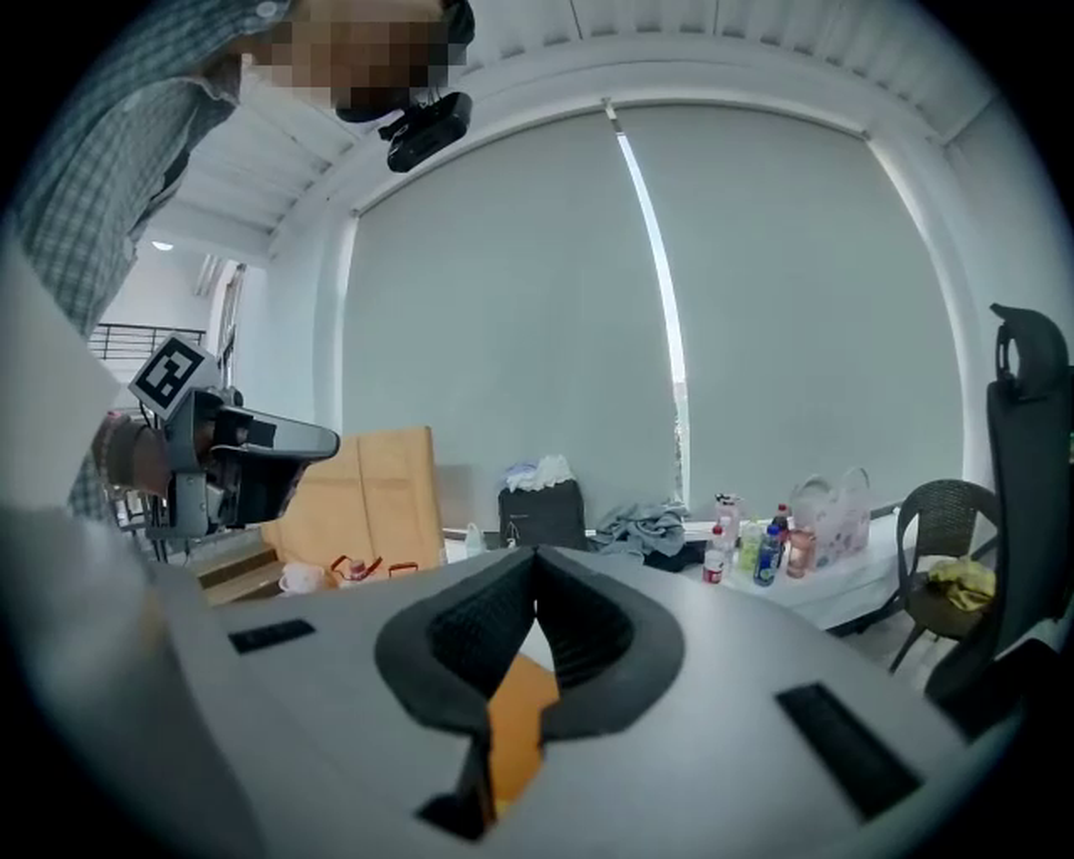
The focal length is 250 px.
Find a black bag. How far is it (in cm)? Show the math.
Location: (542, 517)
Edges: (500, 523), (582, 514)
Span in the image = √((582 - 500)² + (523 - 514)²) = 82 px
True span ≈ 30.7 cm
Distance = focal length · true span / span in the image = 250 · 30.7 / 82 = 93.6 cm
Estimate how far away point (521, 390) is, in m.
1.006
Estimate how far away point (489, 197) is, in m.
0.975
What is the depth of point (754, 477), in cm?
76.6
